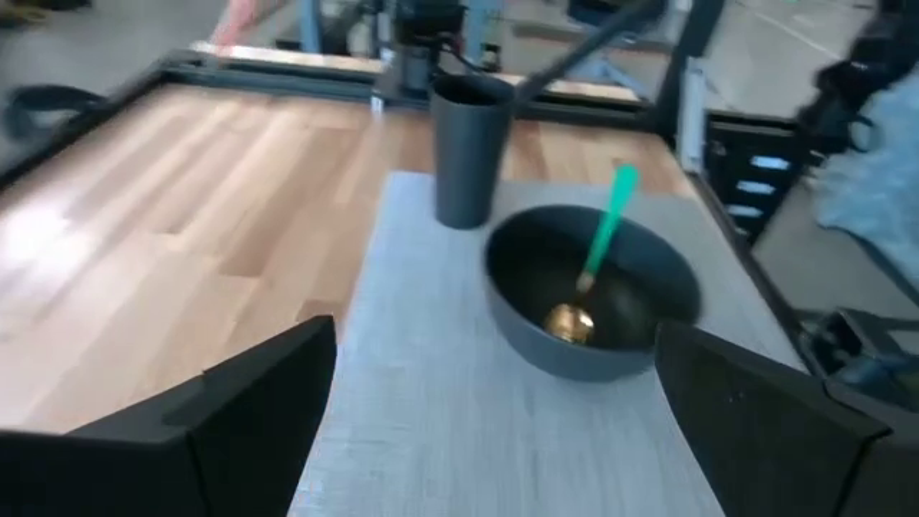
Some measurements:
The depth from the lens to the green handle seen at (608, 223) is 358 millimeters.
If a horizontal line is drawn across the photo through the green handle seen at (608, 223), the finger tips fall below it.
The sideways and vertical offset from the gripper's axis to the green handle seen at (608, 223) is 101 millimeters to the right and 38 millimeters down.
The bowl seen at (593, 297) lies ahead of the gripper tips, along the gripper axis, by 247 millimeters.
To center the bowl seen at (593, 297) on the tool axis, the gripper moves 94 millimeters to the right and 99 millimeters down.
